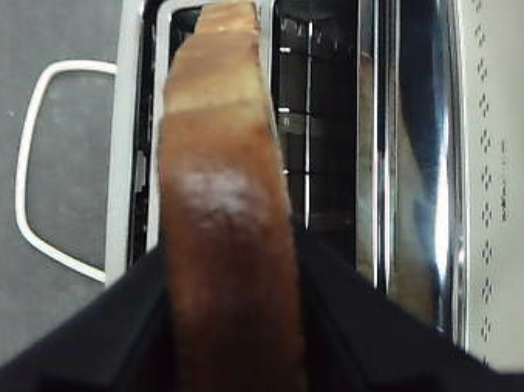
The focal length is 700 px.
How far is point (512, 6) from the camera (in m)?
0.317
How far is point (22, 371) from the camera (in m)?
0.078
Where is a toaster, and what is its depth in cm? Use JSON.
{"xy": [402, 47], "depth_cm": 24.1}
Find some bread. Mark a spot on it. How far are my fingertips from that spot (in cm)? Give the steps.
Where the fingertips would meet: pixel (240, 239), depth ~ 13.3 cm
Bread: pixel (223, 193), depth ~ 9.0 cm
Ahead = object depth - fingertip depth = 9.0 - 13.3 = -4.3 cm
Right of the fingertips ~ -0.2 cm
Down from the fingertips ~ -1.4 cm
Distance = sqrt(ahead**2 + right**2 + down**2) = sqrt((-4.3)**2 + (-0.2)**2 + (-1.4)**2) = 4.5 cm
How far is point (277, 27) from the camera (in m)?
0.276
